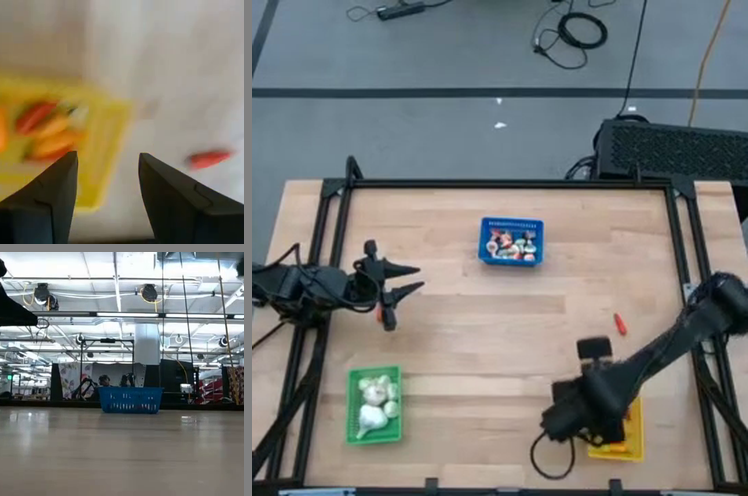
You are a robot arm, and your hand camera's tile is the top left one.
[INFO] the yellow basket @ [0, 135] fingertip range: 12.2 centimetres
